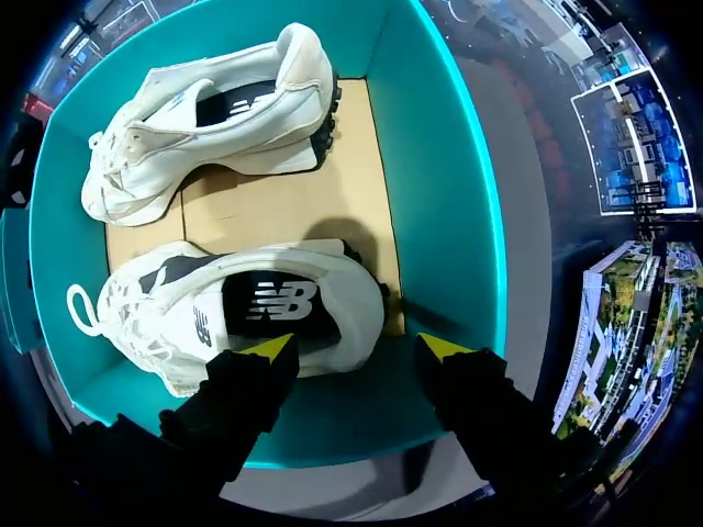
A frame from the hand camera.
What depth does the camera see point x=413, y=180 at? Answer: Looks like 16.1 centimetres.
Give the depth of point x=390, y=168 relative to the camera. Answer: Roughly 20.1 centimetres from the viewpoint.
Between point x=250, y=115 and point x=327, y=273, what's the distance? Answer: Close to 10.2 centimetres.
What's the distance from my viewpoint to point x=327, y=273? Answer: Close to 11.9 centimetres.
